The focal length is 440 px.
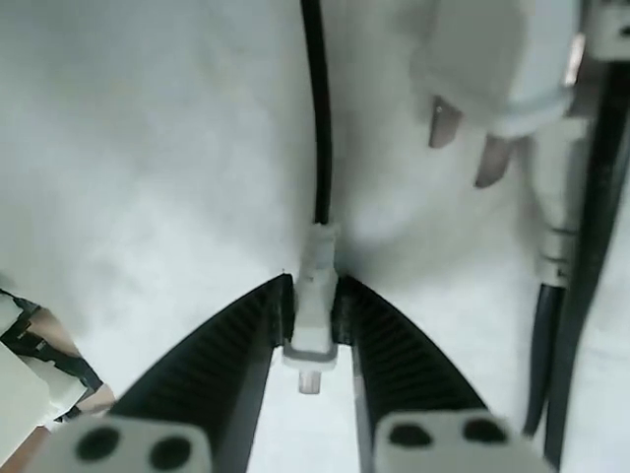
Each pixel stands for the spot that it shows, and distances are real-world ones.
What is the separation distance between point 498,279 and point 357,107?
0.055 metres

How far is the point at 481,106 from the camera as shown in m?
0.073

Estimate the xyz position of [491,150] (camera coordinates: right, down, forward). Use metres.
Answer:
(0.032, -0.017, 0.086)

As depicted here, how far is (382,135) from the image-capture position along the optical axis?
0.329ft

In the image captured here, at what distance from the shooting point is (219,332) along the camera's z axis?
10.5 cm

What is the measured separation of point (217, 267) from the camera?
145 mm

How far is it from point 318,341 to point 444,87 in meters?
0.071

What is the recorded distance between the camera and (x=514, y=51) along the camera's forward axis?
66mm

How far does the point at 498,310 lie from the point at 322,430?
0.097 metres

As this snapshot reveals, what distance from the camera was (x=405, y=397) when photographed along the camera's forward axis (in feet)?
0.276

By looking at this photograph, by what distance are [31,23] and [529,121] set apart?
0.123 metres

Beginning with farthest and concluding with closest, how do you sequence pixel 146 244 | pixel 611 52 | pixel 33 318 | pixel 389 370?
pixel 33 318
pixel 146 244
pixel 389 370
pixel 611 52

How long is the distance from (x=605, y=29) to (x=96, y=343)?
213mm

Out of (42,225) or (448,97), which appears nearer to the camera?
(448,97)

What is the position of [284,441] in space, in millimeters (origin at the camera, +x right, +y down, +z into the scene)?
(-18, 89, 194)

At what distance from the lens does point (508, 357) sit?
0.125 m

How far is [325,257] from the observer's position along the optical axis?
0.119 metres

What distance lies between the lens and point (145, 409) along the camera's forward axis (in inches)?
3.21

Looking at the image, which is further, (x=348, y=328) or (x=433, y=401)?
(x=348, y=328)

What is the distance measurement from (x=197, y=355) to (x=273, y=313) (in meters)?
0.026

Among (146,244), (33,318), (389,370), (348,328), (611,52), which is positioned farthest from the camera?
(33,318)

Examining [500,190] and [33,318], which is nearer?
[500,190]

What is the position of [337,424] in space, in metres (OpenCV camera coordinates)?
(0.005, 0.073, 0.173)
